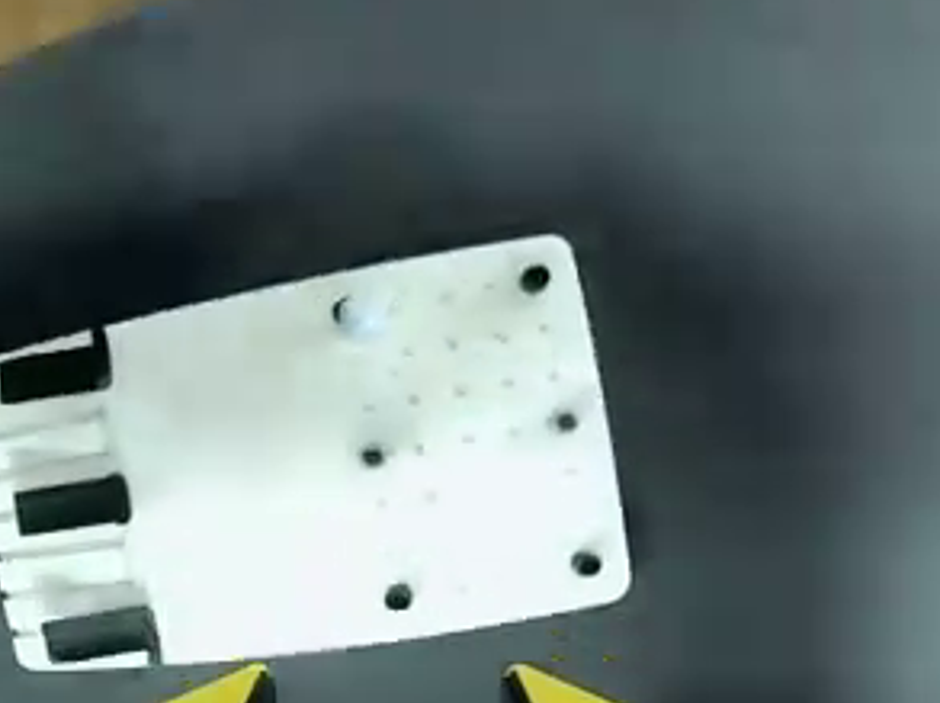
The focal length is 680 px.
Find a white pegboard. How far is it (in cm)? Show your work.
Position in the image: (360, 457)
Edge pixels: (265, 289), (328, 646)
Apparent size = √((328 - 265)² + (646 - 289)²) = 363 px
Real size ≈ 15.9 cm
Distance = focal length × real size / apparent size = 680 × 15.9 / 363 = 29.8 cm
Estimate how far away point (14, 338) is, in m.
0.30
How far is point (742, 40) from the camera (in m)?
0.29
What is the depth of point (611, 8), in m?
0.29
